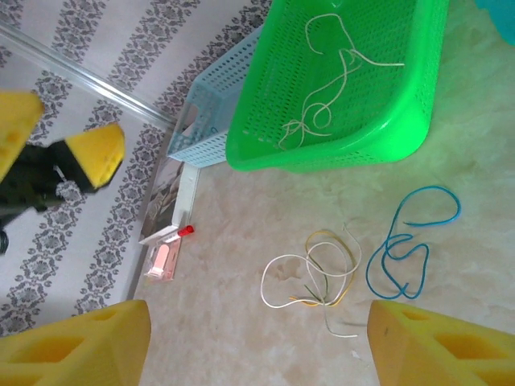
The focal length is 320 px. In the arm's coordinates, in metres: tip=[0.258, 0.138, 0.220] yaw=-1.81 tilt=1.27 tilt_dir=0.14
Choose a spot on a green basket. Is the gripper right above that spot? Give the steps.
Green basket: at (381, 112)
Where the gripper would land: (506, 376)
Error right in the picture ~ 0.018 m (measured in the arm's xy plane; from this camera angle, the point appears left of the landing spot)
Error up in the picture ~ 0.166 m
Picture right, in the arm's axes = (cos(yaw), sin(yaw)) = (cos(-1.81), sin(-1.81)) = (-0.237, -0.972)
Picture up, in the arm's axes = (-sin(yaw), cos(yaw)) = (0.972, -0.237)
Move = error right * picture right + error up * picture up = 0.018 * (-0.237, -0.972) + 0.166 * (0.972, -0.237) = (0.157, -0.057) m
Goal = tip + move = (0.258, 0.138) + (0.157, -0.057) = (0.415, 0.081) m
Distance to move = sqrt(0.157**2 + (-0.057)**2) = 0.167 m
Lined up (within 0.02 m)? 0.167 >= 0.02, so no
